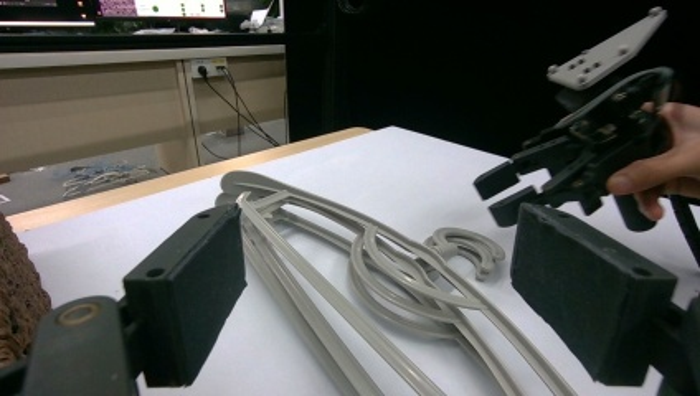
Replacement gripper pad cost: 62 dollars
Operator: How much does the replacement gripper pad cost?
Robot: 62 dollars
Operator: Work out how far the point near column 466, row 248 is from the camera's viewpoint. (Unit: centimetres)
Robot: 34.6 centimetres
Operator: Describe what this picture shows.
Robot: Several grey plastic hangers lie in a pile on a white tabletop between black gripper jaws, while a hand holds another gripper on the right.
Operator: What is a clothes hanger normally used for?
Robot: It is used for hanging up clothes, such as in a wardrobe.
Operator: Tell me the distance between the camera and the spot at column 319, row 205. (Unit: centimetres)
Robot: 35.5 centimetres
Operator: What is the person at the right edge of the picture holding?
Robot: It is a black handheld gripper with two jaws and a pale plate on top.
